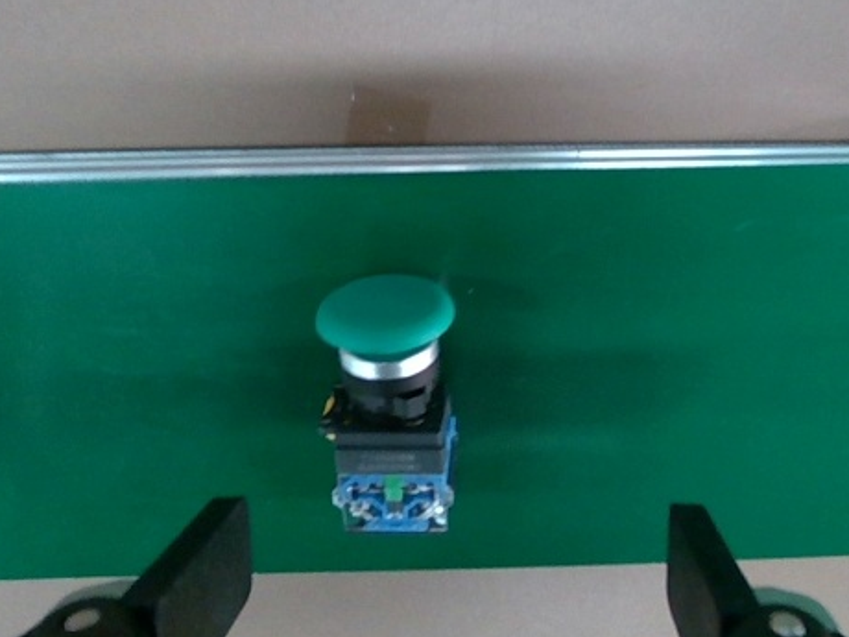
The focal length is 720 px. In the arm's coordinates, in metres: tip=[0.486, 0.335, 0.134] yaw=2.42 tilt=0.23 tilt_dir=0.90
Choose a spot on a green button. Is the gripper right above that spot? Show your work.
Green button: at (388, 316)
Spot straight below the gripper: (473, 375)
Gap right in the picture ≈ -0.023 m
Gap up in the picture ≈ 0.029 m
Picture right, in the arm's axes = (cos(yaw), sin(yaw)) = (cos(2.42), sin(2.42)) = (-0.751, 0.661)
Picture up, in the arm's axes = (-sin(yaw), cos(yaw)) = (-0.661, -0.751)
Move = gap right × picture right + gap up × picture up = -0.023 × (-0.751, 0.661) + 0.029 × (-0.661, -0.751) = (-0.002, -0.037) m
New position = tip + move = (0.486, 0.335) + (-0.002, -0.037) = (0.484, 0.298) m
Length of the move = √((-0.002)² + (-0.037)²) = 0.037 m
Lined up (within 0.02 m)? 0.037 ≥ 0.02, so no
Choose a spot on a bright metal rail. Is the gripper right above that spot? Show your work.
Bright metal rail: at (473, 156)
Spot straight below the gripper: (473, 375)
Gap right in the picture ≈ 0.002 m
Gap up in the picture ≈ 0.069 m
Picture right, in the arm's axes = (cos(yaw), sin(yaw)) = (cos(2.42), sin(2.42)) = (-0.751, 0.661)
Picture up, in the arm's axes = (-sin(yaw), cos(yaw)) = (-0.661, -0.751)
Move = gap right × picture right + gap up × picture up = 0.002 × (-0.751, 0.661) + 0.069 × (-0.661, -0.751) = (-0.047, -0.050) m
New position = tip + move = (0.486, 0.335) + (-0.047, -0.050) = (0.439, 0.285) m
Length of the move = √((-0.047)² + (-0.050)²) = 0.069 m
Lined up (within 0.02 m)? 0.069 ≥ 0.02, so no
